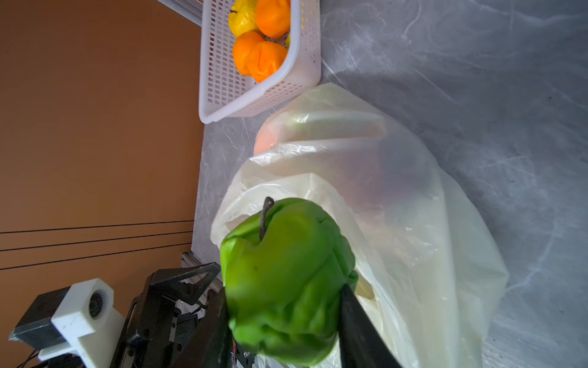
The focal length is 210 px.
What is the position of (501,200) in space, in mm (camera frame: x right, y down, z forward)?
(195, 18, 187)

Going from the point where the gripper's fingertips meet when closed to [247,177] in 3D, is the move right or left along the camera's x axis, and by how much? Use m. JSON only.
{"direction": "left", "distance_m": 0.039}

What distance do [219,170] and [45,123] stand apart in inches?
15.18

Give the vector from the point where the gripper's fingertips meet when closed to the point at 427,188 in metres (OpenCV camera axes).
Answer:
(0.117, -0.044, 0.077)

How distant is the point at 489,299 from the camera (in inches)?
6.47

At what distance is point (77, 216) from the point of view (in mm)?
513

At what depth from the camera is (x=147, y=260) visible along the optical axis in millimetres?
628

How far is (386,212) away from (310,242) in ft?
0.411

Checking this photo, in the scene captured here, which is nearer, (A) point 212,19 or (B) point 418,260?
(B) point 418,260

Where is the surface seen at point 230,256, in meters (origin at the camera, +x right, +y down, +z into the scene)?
(-0.023, 0.029, 0.084)

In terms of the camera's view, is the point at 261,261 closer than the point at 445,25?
Yes

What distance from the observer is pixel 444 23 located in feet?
0.749

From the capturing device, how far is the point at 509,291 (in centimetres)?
18.0

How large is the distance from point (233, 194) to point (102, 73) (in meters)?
0.589

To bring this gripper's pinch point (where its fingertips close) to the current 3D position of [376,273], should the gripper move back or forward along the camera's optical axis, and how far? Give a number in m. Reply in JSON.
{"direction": "forward", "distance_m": 0.045}

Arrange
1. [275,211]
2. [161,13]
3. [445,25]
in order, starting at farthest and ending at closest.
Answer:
1. [161,13]
2. [445,25]
3. [275,211]

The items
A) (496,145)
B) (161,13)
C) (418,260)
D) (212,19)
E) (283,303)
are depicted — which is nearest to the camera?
(283,303)

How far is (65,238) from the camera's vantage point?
0.503 metres

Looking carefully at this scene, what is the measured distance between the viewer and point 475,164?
0.201m

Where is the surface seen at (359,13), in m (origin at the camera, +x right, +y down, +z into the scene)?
(0.106, -0.227, 0.303)

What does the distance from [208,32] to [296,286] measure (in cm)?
50.9

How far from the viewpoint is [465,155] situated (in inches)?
8.18

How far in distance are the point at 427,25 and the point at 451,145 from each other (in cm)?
13.6

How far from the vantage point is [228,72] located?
1.457 ft

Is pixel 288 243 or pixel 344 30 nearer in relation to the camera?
pixel 288 243

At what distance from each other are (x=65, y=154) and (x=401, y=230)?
706mm

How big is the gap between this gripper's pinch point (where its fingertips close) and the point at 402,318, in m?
0.094
